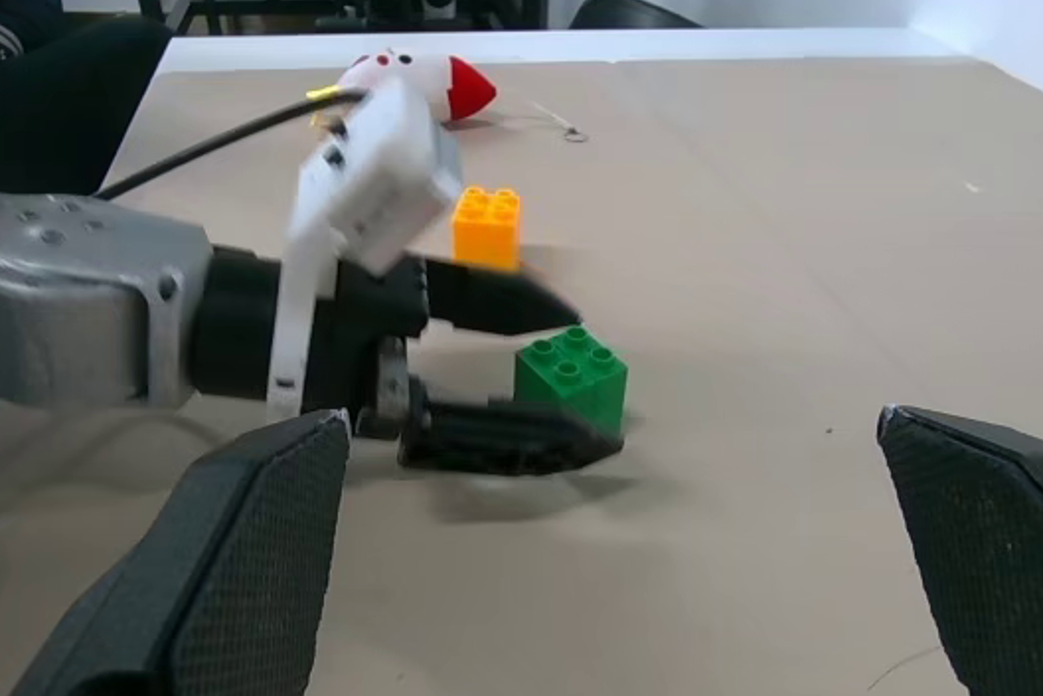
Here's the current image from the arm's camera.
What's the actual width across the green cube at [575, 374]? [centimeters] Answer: 4.2 cm
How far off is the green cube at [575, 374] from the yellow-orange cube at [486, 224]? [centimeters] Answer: 11.9 cm
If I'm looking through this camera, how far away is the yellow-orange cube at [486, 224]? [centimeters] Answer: 36.2 cm
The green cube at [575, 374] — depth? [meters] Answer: 0.271 m
